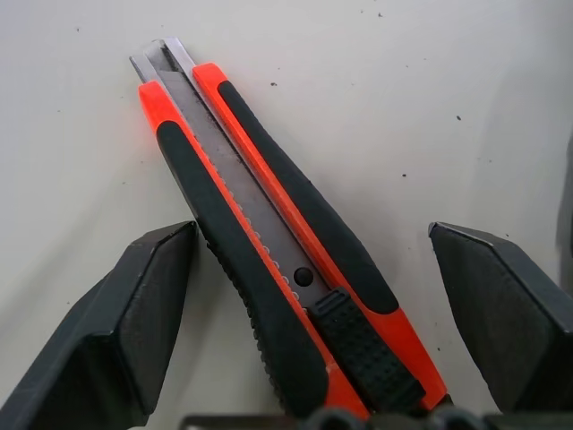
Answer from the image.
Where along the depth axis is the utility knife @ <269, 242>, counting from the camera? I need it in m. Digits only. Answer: 0.091
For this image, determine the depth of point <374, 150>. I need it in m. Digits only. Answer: 0.120
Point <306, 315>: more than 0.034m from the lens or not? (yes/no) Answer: yes
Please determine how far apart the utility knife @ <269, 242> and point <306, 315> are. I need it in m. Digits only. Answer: 0.022
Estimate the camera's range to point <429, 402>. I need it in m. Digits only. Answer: 0.072
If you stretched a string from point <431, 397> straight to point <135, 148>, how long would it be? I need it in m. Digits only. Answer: 0.104
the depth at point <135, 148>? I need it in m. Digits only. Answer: 0.109
